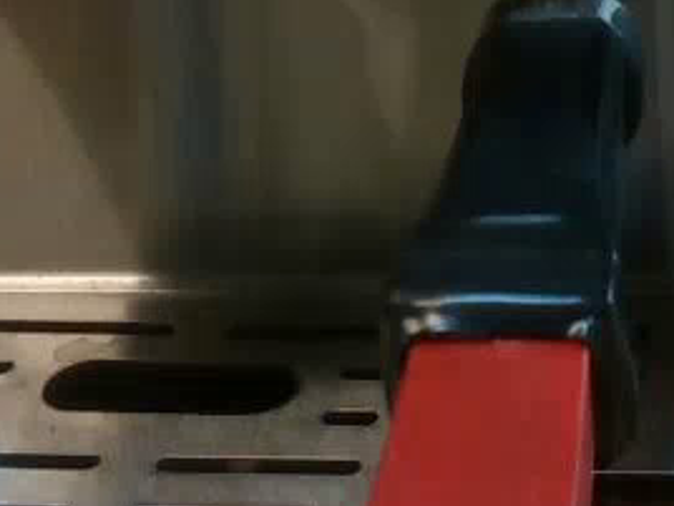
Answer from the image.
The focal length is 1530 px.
depth reading for the surface at x=433, y=56: 333 mm
depth at the surface at x=486, y=185: 185 mm
camera range to the surface at x=79, y=378: 352 mm
depth to the surface at x=436, y=406: 156 mm
depth of the surface at x=49, y=421: 336 mm
the surface at x=433, y=56 ↔ the surface at x=79, y=378 distance: 107 mm
